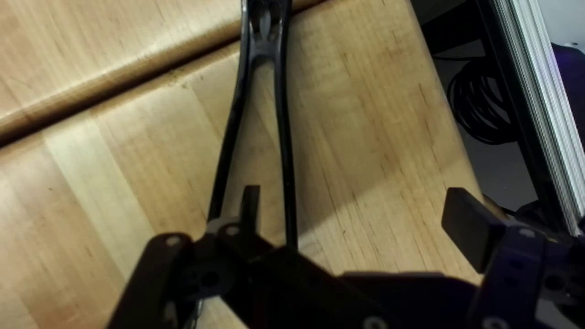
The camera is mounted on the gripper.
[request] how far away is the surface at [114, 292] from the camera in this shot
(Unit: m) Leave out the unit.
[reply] 0.181
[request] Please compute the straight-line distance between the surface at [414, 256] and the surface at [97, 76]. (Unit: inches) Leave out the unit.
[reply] 7.8
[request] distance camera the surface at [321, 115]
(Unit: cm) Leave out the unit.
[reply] 18.2
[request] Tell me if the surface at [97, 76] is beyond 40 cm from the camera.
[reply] Nope.
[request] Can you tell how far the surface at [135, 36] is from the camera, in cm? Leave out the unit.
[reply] 16.6
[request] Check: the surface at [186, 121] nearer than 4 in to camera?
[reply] Nope.
